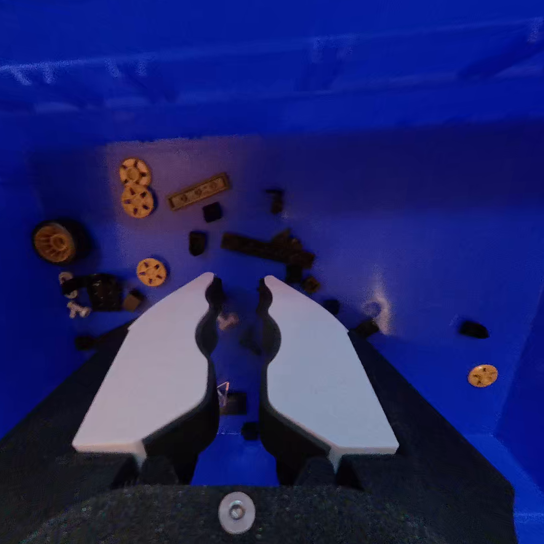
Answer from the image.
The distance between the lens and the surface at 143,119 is 116 mm.
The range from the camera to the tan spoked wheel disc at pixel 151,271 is 161 mm.
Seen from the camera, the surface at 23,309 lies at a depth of 137 mm.
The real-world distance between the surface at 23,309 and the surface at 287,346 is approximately 136 mm.
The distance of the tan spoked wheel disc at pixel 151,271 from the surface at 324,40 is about 126 mm.
